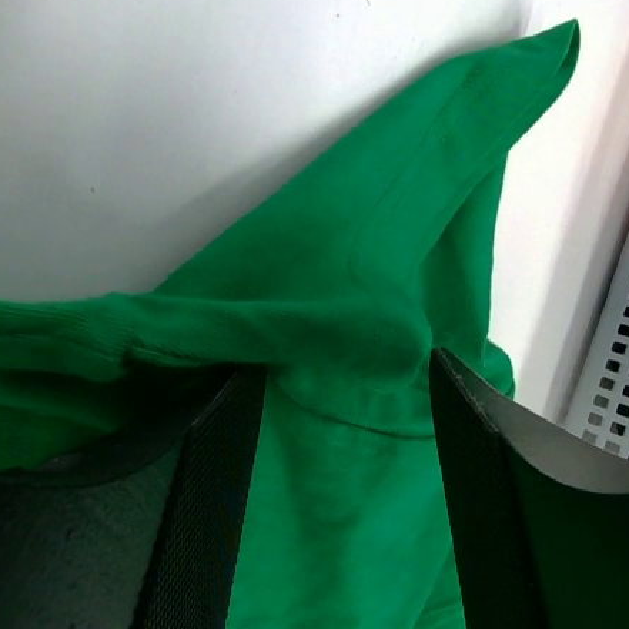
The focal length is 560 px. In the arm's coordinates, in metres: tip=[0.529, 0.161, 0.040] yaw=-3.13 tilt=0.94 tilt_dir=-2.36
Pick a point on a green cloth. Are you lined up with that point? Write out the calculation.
Green cloth: at (358, 271)
Spot straight below the gripper: (342, 353)
Error right in the picture ≈ 0.011 m
Error up in the picture ≈ 0.020 m
Picture right, in the arm's axes = (cos(yaw), sin(yaw)) = (cos(-3.13), sin(-3.13)) = (-1.000, -0.012)
Picture up, in the arm's axes = (-sin(yaw), cos(yaw)) = (0.012, -1.000)
Move = error right * picture right + error up * picture up = 0.011 * (-1.000, -0.012) + 0.020 * (0.012, -1.000) = (-0.011, -0.020) m
New position = tip + move = (0.529, 0.161) + (-0.011, -0.020) = (0.518, 0.141) m
Length of the move = sqrt((-0.011)^2 + (-0.020)^2) = 0.023 m
Lined up (within 0.02 m)? 0.023 >= 0.02, so no
